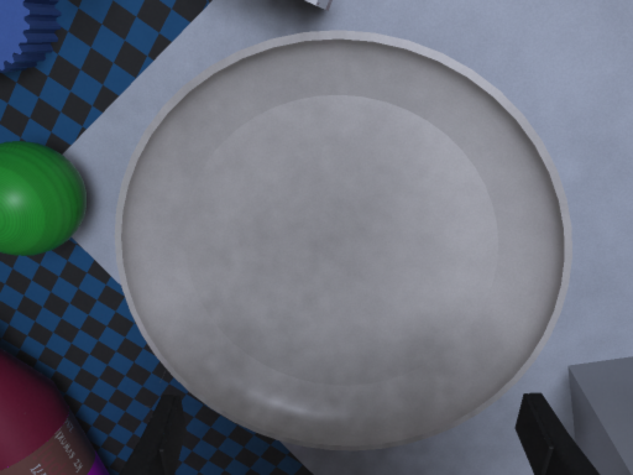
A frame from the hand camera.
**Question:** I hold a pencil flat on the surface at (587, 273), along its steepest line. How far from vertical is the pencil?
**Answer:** 90°.

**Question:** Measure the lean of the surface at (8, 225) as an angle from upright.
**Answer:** 69°.

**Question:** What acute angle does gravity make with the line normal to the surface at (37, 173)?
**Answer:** 63°.

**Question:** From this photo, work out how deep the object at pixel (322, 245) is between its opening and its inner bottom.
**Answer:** 20 millimeters.

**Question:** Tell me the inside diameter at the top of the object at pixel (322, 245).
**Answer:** 198 millimeters.

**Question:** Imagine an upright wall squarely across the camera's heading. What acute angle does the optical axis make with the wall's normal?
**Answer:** 68°.

